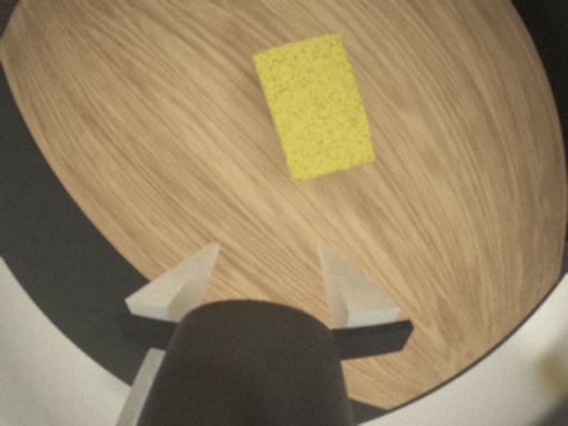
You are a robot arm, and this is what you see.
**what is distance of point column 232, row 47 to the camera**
162 mm.

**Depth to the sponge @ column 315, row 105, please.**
155 mm.

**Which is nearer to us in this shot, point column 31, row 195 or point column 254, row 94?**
Point column 254, row 94.

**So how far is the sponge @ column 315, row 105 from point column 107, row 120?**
221 mm.

